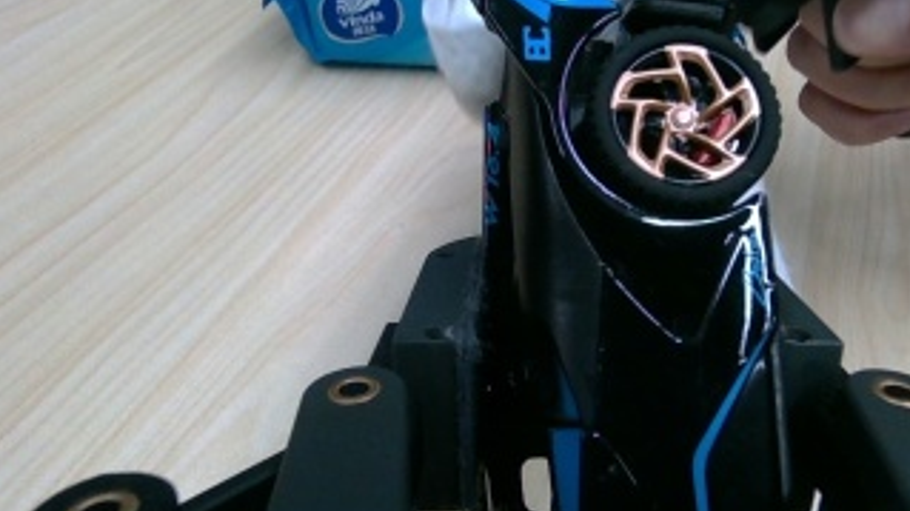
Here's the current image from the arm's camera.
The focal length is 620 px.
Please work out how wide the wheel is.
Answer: About 2.2 cm.
